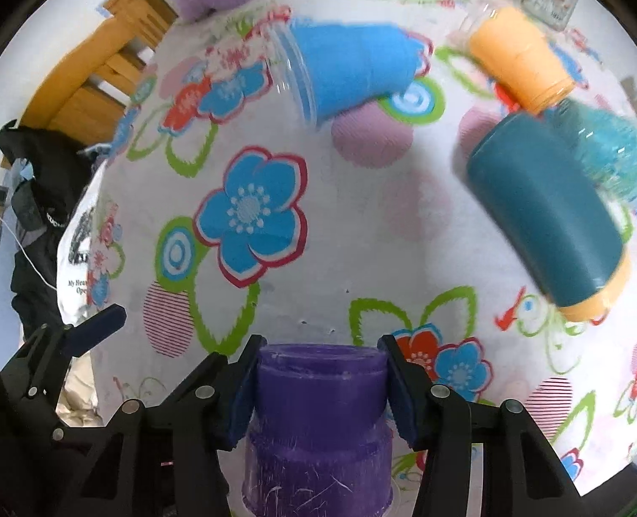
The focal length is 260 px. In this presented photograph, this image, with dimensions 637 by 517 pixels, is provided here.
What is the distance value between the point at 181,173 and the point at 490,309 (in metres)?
0.241

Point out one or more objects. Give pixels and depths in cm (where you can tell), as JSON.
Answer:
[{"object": "orange cap", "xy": [597, 301]}, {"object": "blue cup", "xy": [348, 67], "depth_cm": 11.0}, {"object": "purple cup", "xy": [319, 413], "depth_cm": 7.3}, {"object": "orange cup", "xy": [518, 55]}]

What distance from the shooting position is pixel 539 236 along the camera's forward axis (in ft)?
0.302

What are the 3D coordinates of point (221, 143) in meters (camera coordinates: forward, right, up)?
(0.178, -0.075, 0.090)

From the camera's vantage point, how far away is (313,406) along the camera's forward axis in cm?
7.4

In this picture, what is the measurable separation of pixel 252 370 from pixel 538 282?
168mm

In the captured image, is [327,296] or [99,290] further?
[99,290]

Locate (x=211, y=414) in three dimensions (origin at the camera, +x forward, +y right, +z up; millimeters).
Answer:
(65, -34, -48)

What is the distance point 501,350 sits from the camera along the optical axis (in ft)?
0.395

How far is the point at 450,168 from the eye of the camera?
0.459 feet

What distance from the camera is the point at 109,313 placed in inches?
5.36

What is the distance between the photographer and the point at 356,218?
0.489 feet

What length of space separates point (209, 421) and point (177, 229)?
0.154m

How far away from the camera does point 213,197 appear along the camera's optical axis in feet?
0.567

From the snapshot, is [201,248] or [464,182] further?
[201,248]

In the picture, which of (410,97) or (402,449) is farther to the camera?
(410,97)

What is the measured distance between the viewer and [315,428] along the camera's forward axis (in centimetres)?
7.2

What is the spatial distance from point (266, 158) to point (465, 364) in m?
0.182
